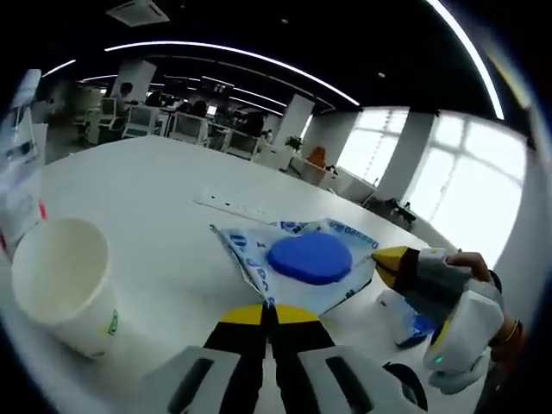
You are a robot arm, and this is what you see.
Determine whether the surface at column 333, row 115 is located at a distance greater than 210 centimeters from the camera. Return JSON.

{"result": true}

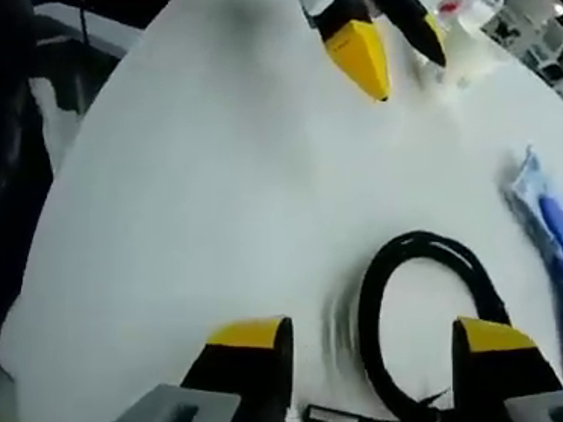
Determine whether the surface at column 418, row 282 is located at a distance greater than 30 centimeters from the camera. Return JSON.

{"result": false}

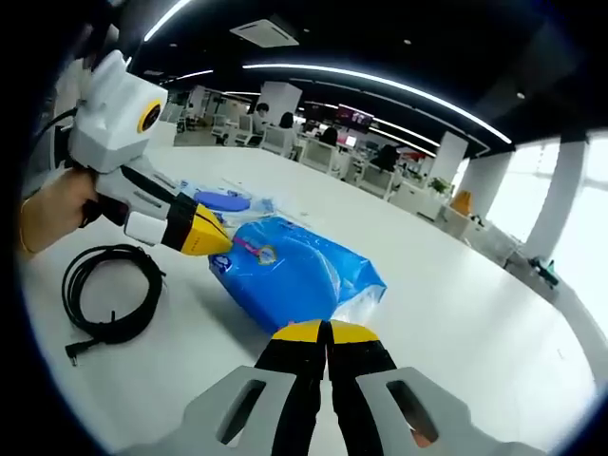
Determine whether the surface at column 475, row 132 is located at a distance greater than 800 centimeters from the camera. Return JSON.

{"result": false}

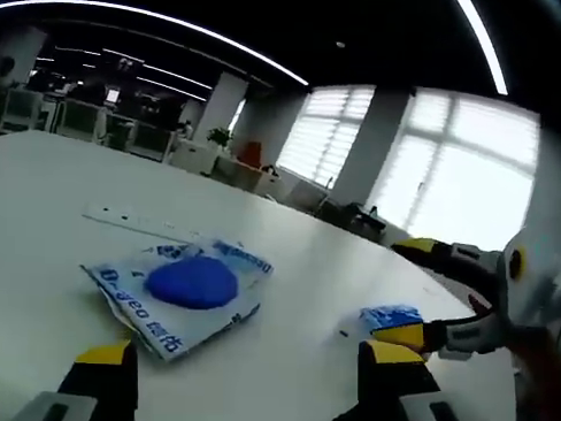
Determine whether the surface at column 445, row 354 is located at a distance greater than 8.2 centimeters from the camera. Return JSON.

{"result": true}

